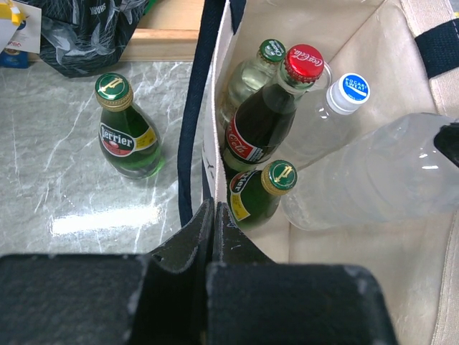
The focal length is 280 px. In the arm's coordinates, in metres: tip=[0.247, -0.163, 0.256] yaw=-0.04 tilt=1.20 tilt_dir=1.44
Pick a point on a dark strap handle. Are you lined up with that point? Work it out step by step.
Dark strap handle: at (212, 12)
Going straight down, the gripper lands at: (184, 240)
Error right in the picture ~ -0.008 m, ignoring height (the point only appears right of the landing spot because of the viewpoint)
Error up in the picture ~ 0.125 m
Picture right, in the arm's axes = (cos(yaw), sin(yaw)) = (cos(-0.04), sin(-0.04)) = (0.999, -0.040)
Picture up, in the arm's axes = (-sin(yaw), cos(yaw)) = (0.040, 0.999)
Move = error right * picture right + error up * picture up = -0.008 * (0.999, -0.040) + 0.125 * (0.040, 0.999) = (-0.003, 0.125) m
New position = tip + move = (0.247, -0.163) + (-0.003, 0.125) = (0.244, -0.038) m
Length of the move = sqrt((-0.003)**2 + 0.125**2) = 0.125 m
Lined up (within 0.02 m)? 0.125 >= 0.02, so no
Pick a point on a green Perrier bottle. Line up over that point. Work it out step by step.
Green Perrier bottle: at (255, 190)
Going straight down, the gripper lands at: (184, 240)
Error right in the picture ~ 0.052 m
Error up in the picture ~ 0.036 m
Picture right, in the arm's axes = (cos(yaw), sin(yaw)) = (cos(-0.04), sin(-0.04)) = (0.999, -0.040)
Picture up, in the arm's axes = (-sin(yaw), cos(yaw)) = (0.040, 0.999)
Move = error right * picture right + error up * picture up = 0.052 * (0.999, -0.040) + 0.036 * (0.040, 0.999) = (0.053, 0.034) m
New position = tip + move = (0.247, -0.163) + (0.053, 0.034) = (0.300, -0.129) m
Length of the move = sqrt(0.053**2 + 0.034**2) = 0.063 m
Lined up before the move (within 0.02 m)? 0.063 >= 0.02, so no
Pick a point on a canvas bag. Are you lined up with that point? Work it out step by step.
Canvas bag: at (400, 43)
Going straight down, the gripper lands at: (184, 240)
Error right in the picture ~ 0.159 m
Error up in the picture ~ 0.154 m
Picture right, in the arm's axes = (cos(yaw), sin(yaw)) = (cos(-0.04), sin(-0.04)) = (0.999, -0.040)
Picture up, in the arm's axes = (-sin(yaw), cos(yaw)) = (0.040, 0.999)
Move = error right * picture right + error up * picture up = 0.159 * (0.999, -0.040) + 0.154 * (0.040, 0.999) = (0.165, 0.147) m
New position = tip + move = (0.247, -0.163) + (0.165, 0.147) = (0.412, -0.016) m
Length of the move = sqrt(0.165**2 + 0.147**2) = 0.221 m
Lined up (within 0.02 m)? 0.221 >= 0.02, so no
